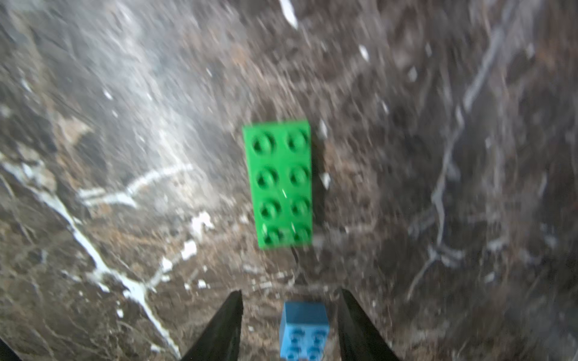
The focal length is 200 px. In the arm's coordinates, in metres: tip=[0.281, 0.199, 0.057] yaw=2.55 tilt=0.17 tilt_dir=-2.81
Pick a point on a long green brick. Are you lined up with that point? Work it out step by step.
Long green brick: at (281, 184)
Going straight down, the gripper lands at: (280, 240)
Offset right in the picture: about -0.001 m
Offset up in the picture: about 0.045 m
Picture right, in the arm's axes = (cos(yaw), sin(yaw)) = (cos(2.55), sin(2.55)) = (-0.830, 0.558)
Picture up, in the arm's axes = (-sin(yaw), cos(yaw)) = (-0.558, -0.830)
Move = offset right * picture right + offset up * picture up = -0.001 * (-0.830, 0.558) + 0.045 * (-0.558, -0.830) = (-0.024, -0.038) m
Goal = tip + move = (0.281, 0.199) + (-0.024, -0.038) = (0.257, 0.161) m
Length of the move = sqrt((-0.024)^2 + (-0.038)^2) = 0.045 m
Lined up (within 0.02 m)? 0.045 >= 0.02, so no
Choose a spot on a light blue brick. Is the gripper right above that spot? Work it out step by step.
Light blue brick: at (303, 331)
Going straight down, the gripper lands at: (280, 240)
Offset right in the picture: about 0.015 m
Offset up in the picture: about -0.060 m
Picture right, in the arm's axes = (cos(yaw), sin(yaw)) = (cos(2.55), sin(2.55)) = (-0.830, 0.558)
Picture up, in the arm's axes = (-sin(yaw), cos(yaw)) = (-0.558, -0.830)
Move = offset right * picture right + offset up * picture up = 0.015 * (-0.830, 0.558) + (-0.060) * (-0.558, -0.830) = (0.021, 0.058) m
Goal = tip + move = (0.281, 0.199) + (0.021, 0.058) = (0.302, 0.257) m
Length of the move = sqrt(0.021^2 + 0.058^2) = 0.062 m
Lined up (within 0.02 m)? 0.062 >= 0.02, so no
